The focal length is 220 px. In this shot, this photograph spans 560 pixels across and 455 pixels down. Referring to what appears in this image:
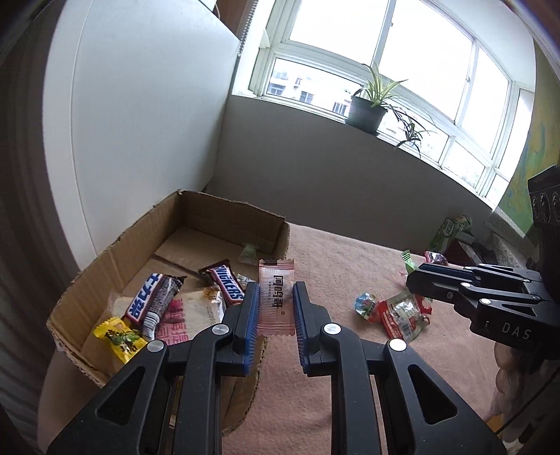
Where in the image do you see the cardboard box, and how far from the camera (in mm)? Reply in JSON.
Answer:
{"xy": [140, 228], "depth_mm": 214}

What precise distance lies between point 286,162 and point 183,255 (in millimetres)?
585

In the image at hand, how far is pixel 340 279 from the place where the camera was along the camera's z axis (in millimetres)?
310

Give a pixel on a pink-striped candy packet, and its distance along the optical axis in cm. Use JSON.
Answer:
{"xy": [275, 298], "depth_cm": 11.4}

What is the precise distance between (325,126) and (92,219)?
71.3 cm

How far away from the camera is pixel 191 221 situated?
0.31m

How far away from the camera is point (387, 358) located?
6.0 centimetres

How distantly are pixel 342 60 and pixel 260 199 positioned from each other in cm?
116.0

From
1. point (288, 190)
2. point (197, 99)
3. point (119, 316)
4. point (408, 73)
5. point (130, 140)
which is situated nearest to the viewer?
point (119, 316)

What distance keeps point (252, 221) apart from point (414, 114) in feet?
5.57

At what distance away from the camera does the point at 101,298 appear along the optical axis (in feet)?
0.52

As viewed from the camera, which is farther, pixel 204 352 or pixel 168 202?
pixel 168 202

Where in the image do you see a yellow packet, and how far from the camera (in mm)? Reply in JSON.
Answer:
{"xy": [120, 338], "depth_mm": 105}

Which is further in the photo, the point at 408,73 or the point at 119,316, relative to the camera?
the point at 408,73

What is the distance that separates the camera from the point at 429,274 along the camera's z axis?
11.3 cm

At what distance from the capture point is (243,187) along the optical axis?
2.662 ft

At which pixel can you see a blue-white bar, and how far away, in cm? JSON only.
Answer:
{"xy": [149, 298], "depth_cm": 14.5}

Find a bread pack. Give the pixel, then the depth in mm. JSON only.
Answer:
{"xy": [196, 312], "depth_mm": 166}

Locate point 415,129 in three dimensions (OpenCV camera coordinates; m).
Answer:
(0.446, -0.328, 0.524)

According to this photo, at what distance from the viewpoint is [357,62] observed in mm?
1042

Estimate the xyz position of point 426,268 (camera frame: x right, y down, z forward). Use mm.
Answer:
(109, 26, 126)

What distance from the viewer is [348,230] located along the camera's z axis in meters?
0.91
